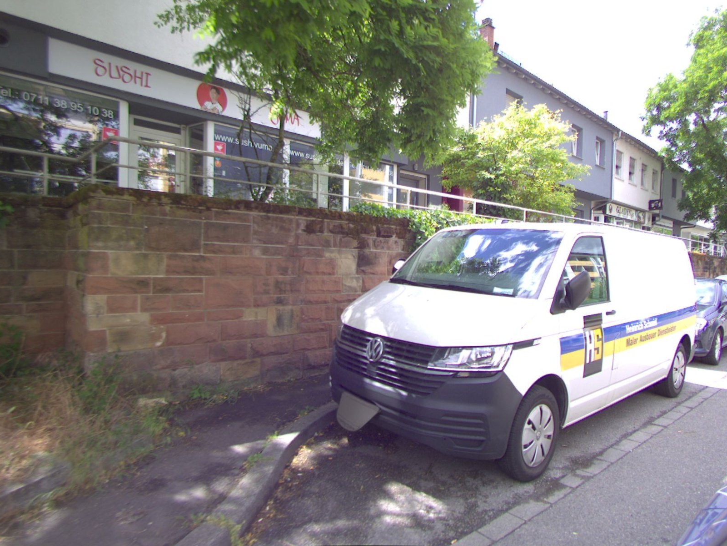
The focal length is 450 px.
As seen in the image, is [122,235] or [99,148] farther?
[99,148]

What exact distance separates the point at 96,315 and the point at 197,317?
33.4 inches

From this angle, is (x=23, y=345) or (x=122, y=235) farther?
(x=23, y=345)

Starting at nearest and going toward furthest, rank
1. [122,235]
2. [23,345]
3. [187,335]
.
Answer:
1. [122,235]
2. [187,335]
3. [23,345]

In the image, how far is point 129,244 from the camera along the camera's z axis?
395cm

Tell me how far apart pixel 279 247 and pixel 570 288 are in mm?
2905

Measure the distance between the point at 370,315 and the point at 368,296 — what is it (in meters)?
0.44

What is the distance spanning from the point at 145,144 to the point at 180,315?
5.04ft

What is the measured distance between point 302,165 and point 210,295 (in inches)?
77.2

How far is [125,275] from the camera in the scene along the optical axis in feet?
13.0

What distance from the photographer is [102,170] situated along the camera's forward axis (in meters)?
4.39

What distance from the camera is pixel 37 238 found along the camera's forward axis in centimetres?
466

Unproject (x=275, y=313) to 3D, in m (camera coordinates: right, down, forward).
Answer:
(-0.95, 0.42, 4.90)

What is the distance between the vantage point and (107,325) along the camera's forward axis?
387cm

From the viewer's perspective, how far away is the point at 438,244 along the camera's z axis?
477 cm

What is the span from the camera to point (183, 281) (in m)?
4.26

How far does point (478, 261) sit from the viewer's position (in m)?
5.31

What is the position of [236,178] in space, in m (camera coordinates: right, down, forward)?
(-1.48, -1.06, 5.27)

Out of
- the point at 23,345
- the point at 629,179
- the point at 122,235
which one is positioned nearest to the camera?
the point at 122,235

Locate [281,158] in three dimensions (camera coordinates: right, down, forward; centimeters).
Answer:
(-98, -132, 542)

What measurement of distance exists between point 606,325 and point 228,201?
365cm

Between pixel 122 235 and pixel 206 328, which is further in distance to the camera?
pixel 206 328

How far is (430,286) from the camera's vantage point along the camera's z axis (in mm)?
3811
